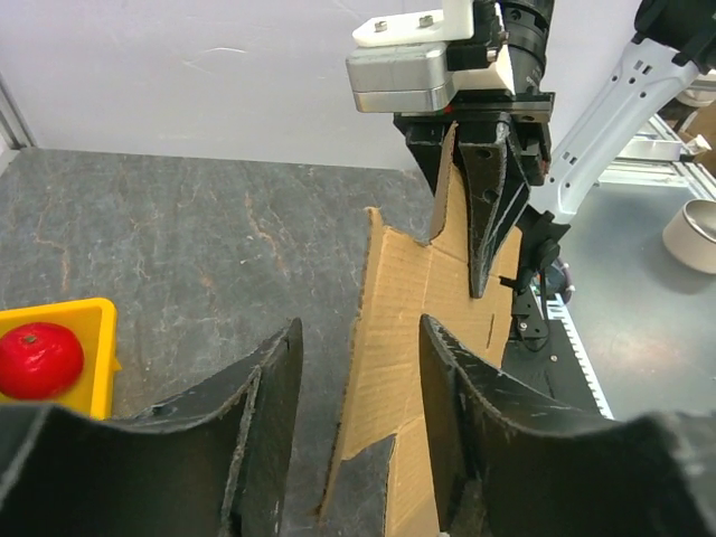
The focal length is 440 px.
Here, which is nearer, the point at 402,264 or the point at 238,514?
the point at 238,514

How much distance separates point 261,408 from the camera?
9.2cm

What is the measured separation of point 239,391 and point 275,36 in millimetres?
687

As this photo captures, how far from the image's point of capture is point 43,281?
54.4cm

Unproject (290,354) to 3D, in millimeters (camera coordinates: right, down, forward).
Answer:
(-21, 24, 124)

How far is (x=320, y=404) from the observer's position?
1.599 ft

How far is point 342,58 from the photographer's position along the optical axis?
2.246 ft

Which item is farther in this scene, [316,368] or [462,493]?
[316,368]

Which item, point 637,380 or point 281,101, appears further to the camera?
point 281,101

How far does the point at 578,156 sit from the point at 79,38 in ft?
2.301

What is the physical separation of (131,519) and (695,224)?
824mm

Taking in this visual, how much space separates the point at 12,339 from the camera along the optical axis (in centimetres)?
41.4

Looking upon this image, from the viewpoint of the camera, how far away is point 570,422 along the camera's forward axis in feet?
0.222

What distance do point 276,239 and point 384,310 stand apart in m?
0.486

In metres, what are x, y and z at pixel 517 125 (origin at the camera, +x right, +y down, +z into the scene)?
(0.084, -0.079, 0.240)

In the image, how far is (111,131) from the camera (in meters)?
0.743

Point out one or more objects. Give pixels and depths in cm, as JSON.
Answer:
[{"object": "tray", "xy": [95, 336], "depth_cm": 47.7}, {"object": "paper box", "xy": [393, 313], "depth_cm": 18.5}]

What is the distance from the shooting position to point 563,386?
535mm
